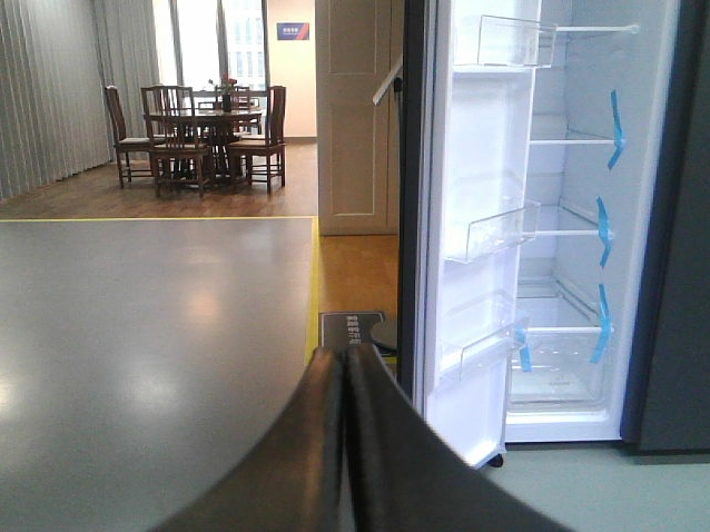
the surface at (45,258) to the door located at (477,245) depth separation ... 7.6 ft
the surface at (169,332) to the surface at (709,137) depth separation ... 3.6 ft
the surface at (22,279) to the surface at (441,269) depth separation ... 6.4 ft
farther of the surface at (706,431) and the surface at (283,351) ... the surface at (283,351)
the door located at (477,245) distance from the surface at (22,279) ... 9.4 ft
